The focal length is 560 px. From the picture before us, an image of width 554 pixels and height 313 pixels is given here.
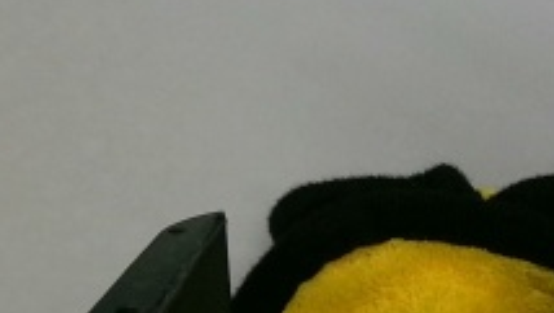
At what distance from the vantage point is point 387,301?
93 millimetres

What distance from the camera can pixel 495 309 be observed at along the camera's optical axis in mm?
89

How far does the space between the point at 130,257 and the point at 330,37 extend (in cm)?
8.1

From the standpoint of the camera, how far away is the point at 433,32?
160 mm

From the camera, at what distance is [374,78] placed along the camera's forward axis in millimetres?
154

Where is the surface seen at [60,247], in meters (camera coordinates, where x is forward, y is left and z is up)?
(0.140, 0.051, -0.022)

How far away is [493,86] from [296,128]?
0.054 metres

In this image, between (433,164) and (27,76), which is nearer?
(433,164)

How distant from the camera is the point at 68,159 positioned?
0.503ft

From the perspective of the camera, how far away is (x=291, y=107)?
6.00 inches

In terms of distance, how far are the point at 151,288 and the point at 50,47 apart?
0.124 m

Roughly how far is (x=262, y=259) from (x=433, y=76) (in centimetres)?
7.4

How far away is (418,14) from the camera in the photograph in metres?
0.164

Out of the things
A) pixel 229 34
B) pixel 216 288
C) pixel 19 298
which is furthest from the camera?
pixel 229 34

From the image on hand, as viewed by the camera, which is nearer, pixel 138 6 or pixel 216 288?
pixel 216 288

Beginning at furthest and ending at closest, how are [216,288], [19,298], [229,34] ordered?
[229,34], [19,298], [216,288]

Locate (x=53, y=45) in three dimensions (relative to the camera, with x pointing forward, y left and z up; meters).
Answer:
(0.176, 0.064, 0.032)

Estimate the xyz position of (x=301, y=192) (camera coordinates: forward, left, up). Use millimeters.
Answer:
(138, -6, -9)

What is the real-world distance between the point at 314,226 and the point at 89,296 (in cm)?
5.8

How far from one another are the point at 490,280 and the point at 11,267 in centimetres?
10.9

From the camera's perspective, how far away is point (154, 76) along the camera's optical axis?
165mm

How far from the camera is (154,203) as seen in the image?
0.143 meters

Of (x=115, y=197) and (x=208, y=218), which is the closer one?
(x=208, y=218)
